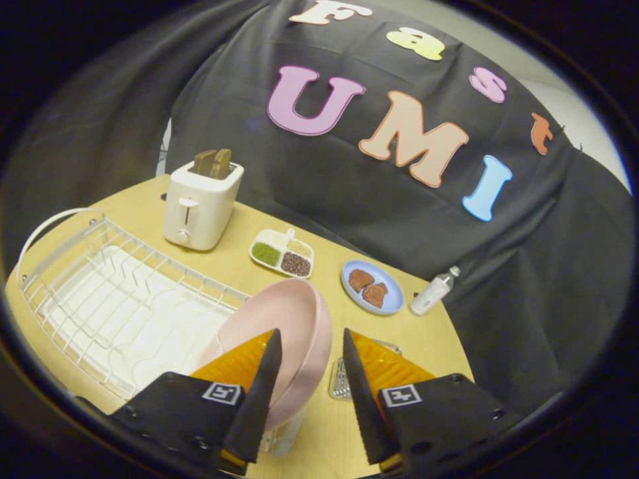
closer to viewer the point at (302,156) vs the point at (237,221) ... the point at (237,221)
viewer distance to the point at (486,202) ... 0.72 m
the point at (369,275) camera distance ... 0.63 m
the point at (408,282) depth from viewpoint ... 0.73 m
